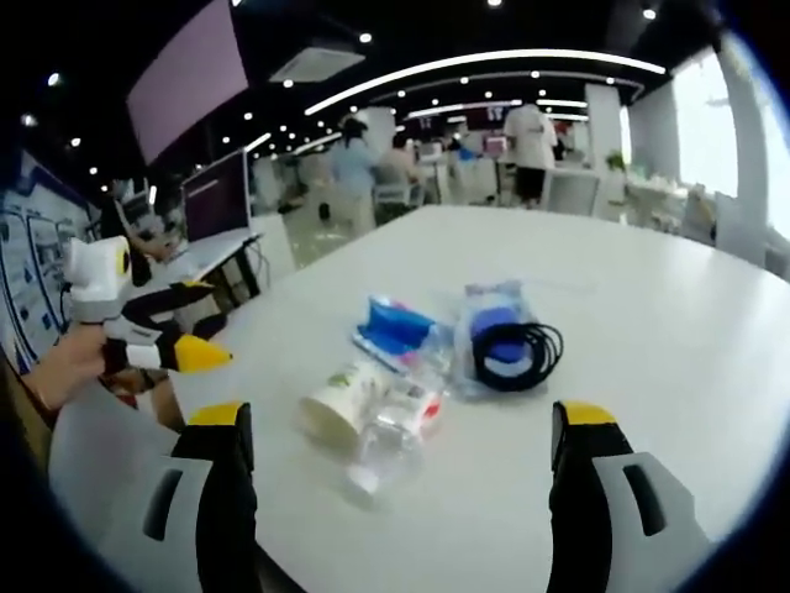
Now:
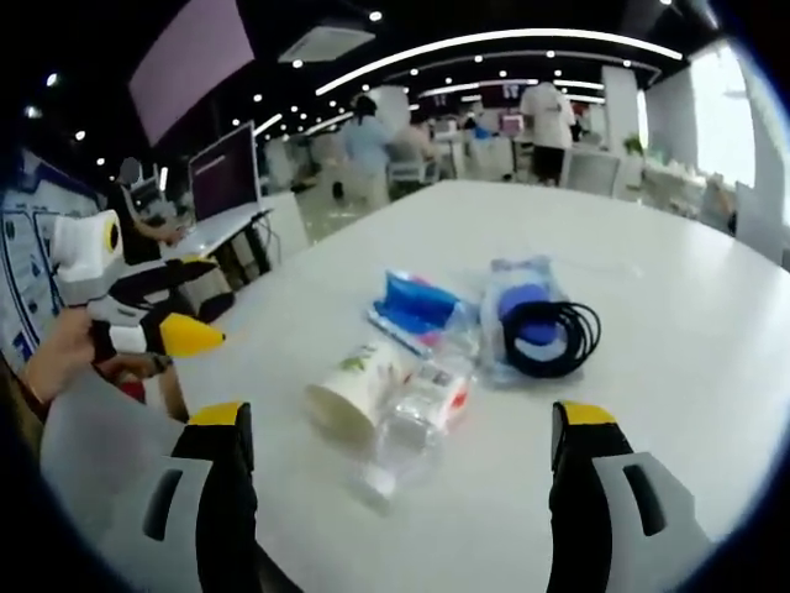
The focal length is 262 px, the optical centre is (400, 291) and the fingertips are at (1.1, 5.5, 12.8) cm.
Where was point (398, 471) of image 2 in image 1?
[380, 472]
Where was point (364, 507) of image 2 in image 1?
[352, 506]
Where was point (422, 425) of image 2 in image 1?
[399, 431]
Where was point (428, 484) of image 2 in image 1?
[410, 486]
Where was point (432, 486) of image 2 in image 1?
[414, 487]
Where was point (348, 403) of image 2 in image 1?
[336, 414]
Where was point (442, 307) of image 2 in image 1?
[419, 329]
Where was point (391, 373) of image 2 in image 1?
[373, 388]
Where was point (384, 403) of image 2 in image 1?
[367, 413]
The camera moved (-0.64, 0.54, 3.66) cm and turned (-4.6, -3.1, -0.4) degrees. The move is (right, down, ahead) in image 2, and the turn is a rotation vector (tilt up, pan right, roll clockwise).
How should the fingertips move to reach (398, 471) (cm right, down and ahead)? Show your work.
Same point in image 1: (380, 472)
Lens distortion: too large to triangulate
Depth by eye ≈ 17.5 cm
Right of the camera ≈ -0.1 cm
Down from the camera ≈ 14.5 cm
Offset = (right, down, depth) - fingertips = (-0.1, 14.5, 17.5) - (1.1, 5.5, 12.8) = (-1.2, 9.0, 4.7) cm
Would closing now pinch that exact spot? no
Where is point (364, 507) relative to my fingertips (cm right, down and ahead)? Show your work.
Same point in image 1: (352, 506)
Lens distortion: too large to triangulate
Depth by eye ≈ 15.6 cm
Right of the camera ≈ -2.8 cm
Down from the camera ≈ 17.4 cm
Offset = (right, down, depth) - fingertips = (-2.8, 17.4, 15.6) - (1.1, 5.5, 12.8) = (-3.9, 11.9, 2.8) cm
Would closing now pinch that exact spot? no
